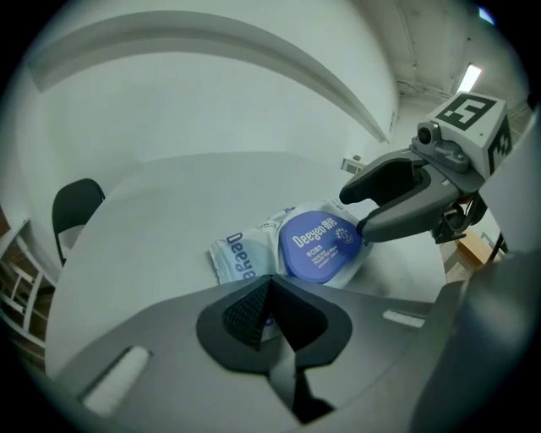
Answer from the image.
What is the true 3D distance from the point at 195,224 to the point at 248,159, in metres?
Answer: They're about 0.465 m apart.
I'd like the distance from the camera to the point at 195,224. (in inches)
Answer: The camera is 6.2 in from the point at 195,224.
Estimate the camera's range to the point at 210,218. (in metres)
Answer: Somewhere near 0.173 m.
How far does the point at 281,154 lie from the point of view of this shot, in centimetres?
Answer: About 78.6 cm.
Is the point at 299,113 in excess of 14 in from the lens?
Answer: yes
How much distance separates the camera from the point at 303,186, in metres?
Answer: The point at 303,186 sits about 0.327 m away.
